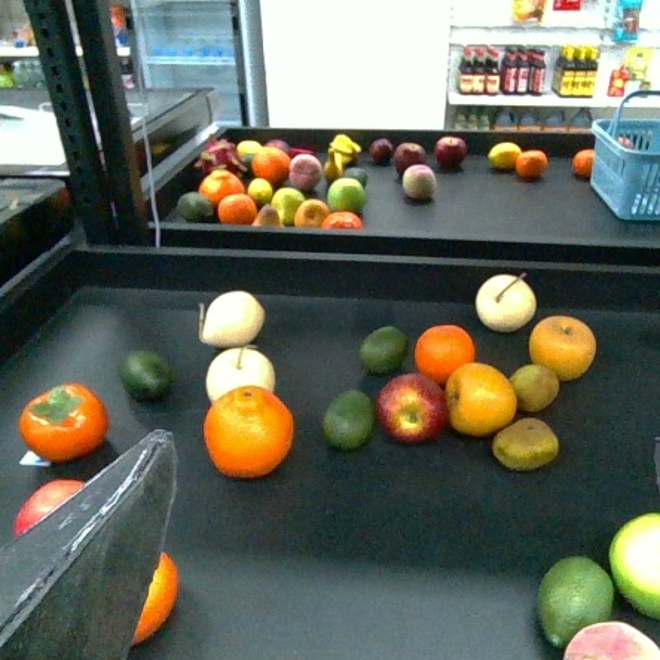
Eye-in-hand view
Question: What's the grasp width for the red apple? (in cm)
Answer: 8.2cm

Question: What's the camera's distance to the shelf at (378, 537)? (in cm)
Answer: 59.4cm

